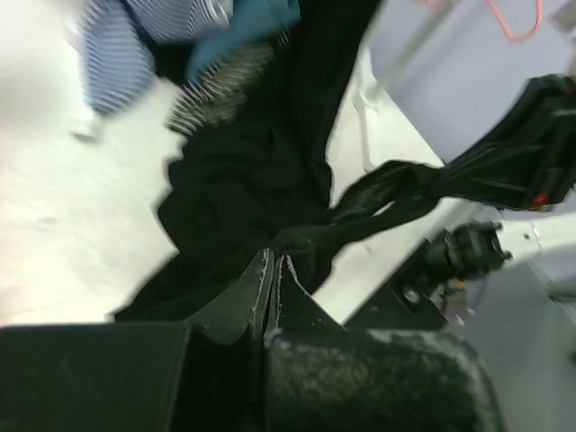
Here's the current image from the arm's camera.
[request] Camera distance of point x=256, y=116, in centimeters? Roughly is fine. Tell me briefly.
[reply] The distance from the camera to point x=256, y=116 is 55 centimeters.
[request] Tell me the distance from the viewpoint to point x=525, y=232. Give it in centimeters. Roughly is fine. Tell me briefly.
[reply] The z-distance from the camera to point x=525, y=232 is 50 centimeters.
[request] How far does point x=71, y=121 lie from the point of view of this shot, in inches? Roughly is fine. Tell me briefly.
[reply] Point x=71, y=121 sits 19 inches from the camera.
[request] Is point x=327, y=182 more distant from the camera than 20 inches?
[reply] Yep
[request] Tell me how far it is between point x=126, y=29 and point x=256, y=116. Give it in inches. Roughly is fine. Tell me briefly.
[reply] A string stretched from point x=126, y=29 to point x=256, y=116 would measure 9 inches.
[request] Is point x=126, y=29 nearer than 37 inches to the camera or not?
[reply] Yep
